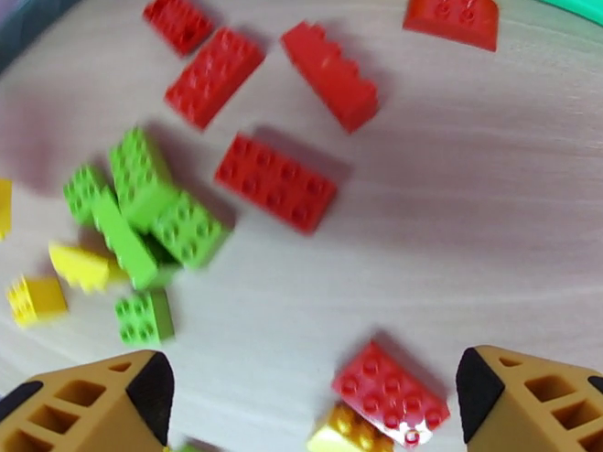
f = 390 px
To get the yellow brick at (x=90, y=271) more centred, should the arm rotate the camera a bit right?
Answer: no
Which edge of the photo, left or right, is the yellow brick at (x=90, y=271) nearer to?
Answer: left
